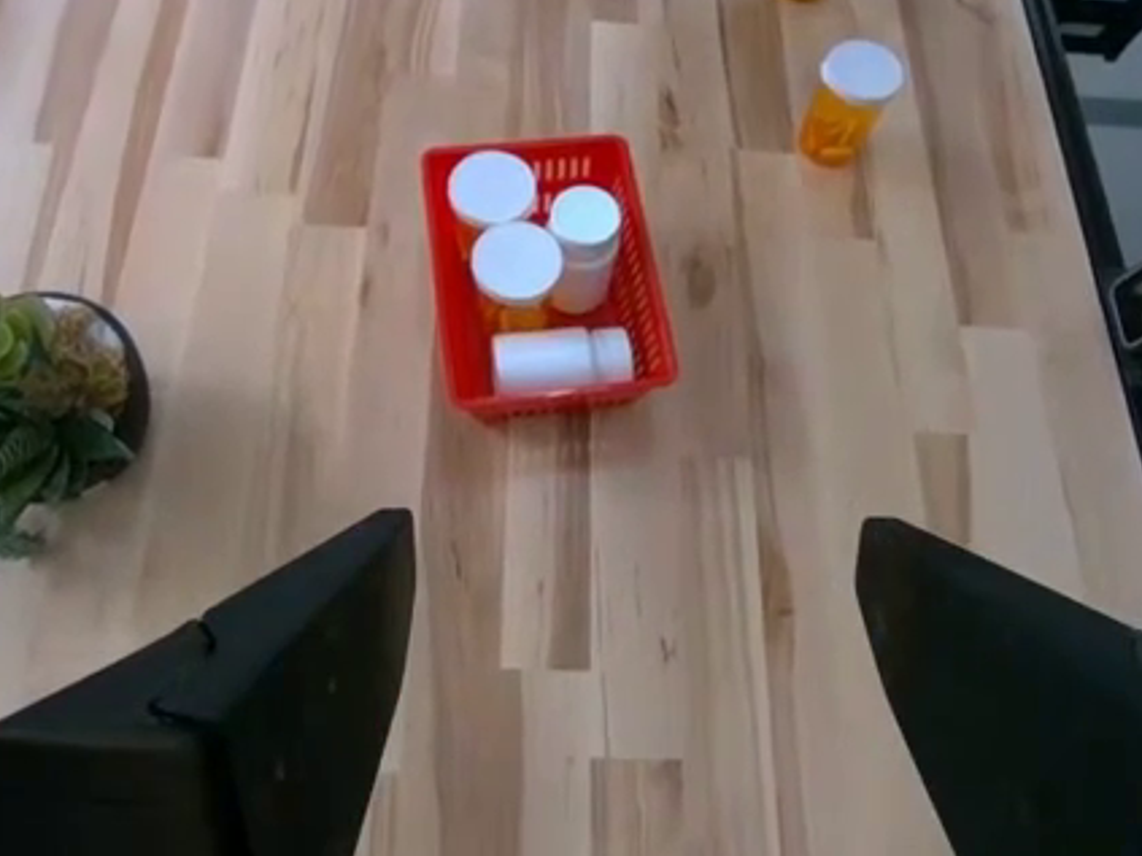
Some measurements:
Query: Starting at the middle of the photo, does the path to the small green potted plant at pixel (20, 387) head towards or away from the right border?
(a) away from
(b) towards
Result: a
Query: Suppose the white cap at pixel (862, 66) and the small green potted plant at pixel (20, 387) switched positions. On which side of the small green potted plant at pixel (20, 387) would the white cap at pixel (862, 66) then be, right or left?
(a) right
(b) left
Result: b
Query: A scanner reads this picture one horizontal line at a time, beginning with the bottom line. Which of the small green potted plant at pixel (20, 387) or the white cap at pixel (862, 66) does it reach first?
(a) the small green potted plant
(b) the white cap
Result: a
